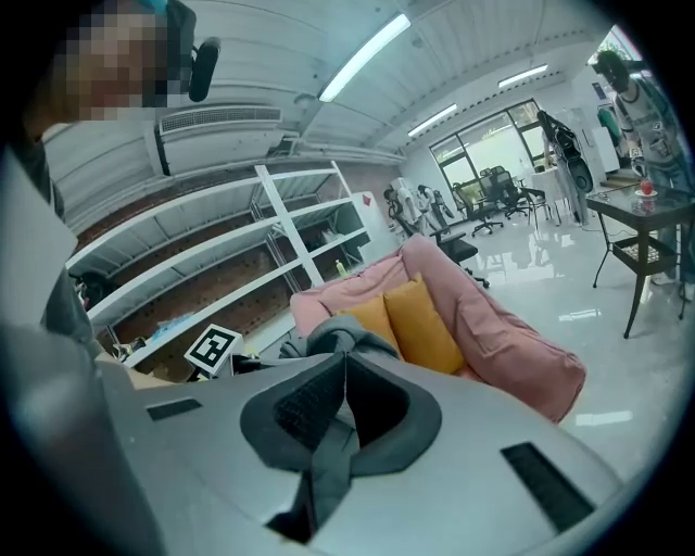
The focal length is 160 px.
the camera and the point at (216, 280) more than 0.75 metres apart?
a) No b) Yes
b
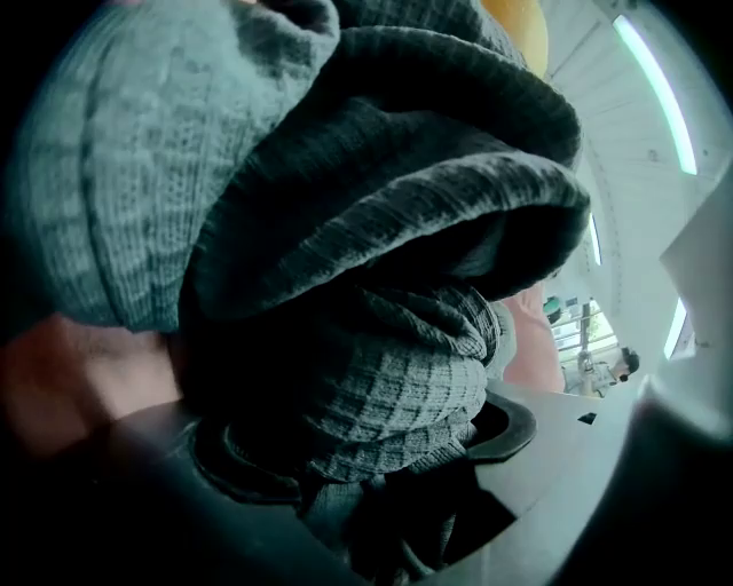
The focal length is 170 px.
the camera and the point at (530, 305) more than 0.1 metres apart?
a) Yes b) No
a
